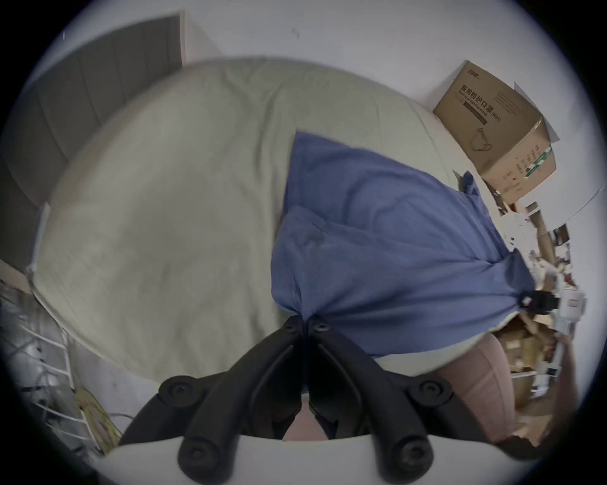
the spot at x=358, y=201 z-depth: 21.0 centimetres
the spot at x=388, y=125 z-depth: 38.3 centimetres
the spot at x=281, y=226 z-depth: 18.4 centimetres
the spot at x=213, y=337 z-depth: 14.3 centimetres
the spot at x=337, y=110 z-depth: 35.2 centimetres
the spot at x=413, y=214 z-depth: 21.6 centimetres
